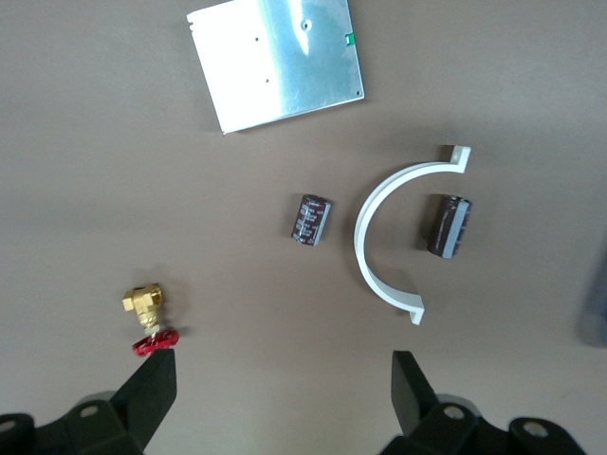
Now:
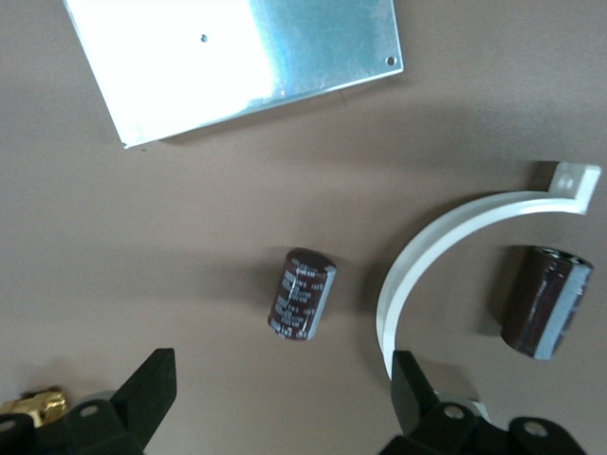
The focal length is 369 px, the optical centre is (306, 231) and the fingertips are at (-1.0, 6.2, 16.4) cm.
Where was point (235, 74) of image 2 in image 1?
[280, 98]
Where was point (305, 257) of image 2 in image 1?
[313, 197]
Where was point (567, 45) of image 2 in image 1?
[455, 82]
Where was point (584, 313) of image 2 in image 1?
[469, 230]
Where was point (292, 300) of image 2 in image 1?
[306, 220]
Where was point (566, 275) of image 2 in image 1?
[456, 207]
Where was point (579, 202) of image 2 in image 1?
[460, 166]
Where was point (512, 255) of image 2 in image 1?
[433, 200]
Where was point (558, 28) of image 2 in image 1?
[450, 73]
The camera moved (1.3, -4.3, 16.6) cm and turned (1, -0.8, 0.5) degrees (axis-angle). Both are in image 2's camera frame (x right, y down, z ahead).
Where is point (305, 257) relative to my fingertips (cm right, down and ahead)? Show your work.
Same point in image 1: (313, 197)
Lens distortion: small
Without the rotation = (313, 197) rotated by (-1, 0.8, -0.5) degrees = (318, 203)
Disparity in y = 203 - 257 = -54 px
Pixels from centre = 203 - 231 = -28 px
Depth = (focal length · move down - pixels from centre · move ahead) / disparity = (369 · (-4.3) - (-28) · 16.6) / (-54) = (-1586.7 - (-464.8)) / (-54) = -1121.9 / (-54) = 20.8 cm
Right of the camera = (x - centre x) · depth / focal length = (305 - 306) · 20.8 / 369 = -0.1 cm
Down from the camera = (y - centre y) · depth / focal length = (257 - 231) · 20.8 / 369 = 1.5 cm
Offset = (right, down, depth) - fingertips = (-0.1, 1.5, 20.8) - (-1.0, 6.2, 16.4) = (0.9, -4.7, 4.4) cm
Between the fingers? no
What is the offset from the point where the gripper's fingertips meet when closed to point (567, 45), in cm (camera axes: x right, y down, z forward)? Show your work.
Same point in image 1: (455, 82)
Lens distortion: small
Without the rotation = (455, 82) rotated by (-1, 0.8, -0.5) degrees = (459, 87)
Disparity in x = 459 - 567 = -108 px
Pixels from centre = 459 - 306 = 153 px
Depth = (focal length · move right - pixels from centre · move ahead) / disparity = (369 · 1.3 - 153 · 16.6) / (-108) = (479.7 - 2539.8) / (-108) = -2060.1 / (-108) = 19.1 cm
Right of the camera ≈ 13.7 cm
Down from the camera ≈ -9.7 cm
Offset = (right, down, depth) - fingertips = (13.7, -9.7, 19.1) - (-1.0, 6.2, 16.4) = (14.7, -15.9, 2.7) cm
Between the fingers? no
